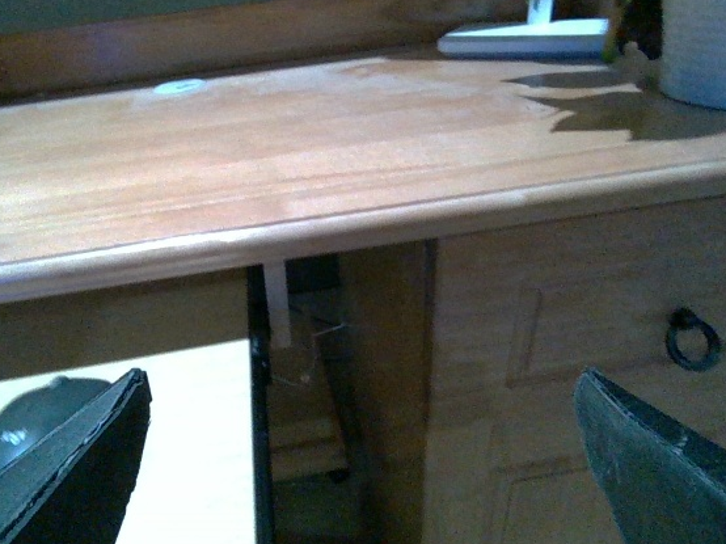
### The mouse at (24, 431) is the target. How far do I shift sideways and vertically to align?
Left: 141 mm, down: 112 mm

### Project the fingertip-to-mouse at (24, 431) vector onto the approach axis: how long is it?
93 mm

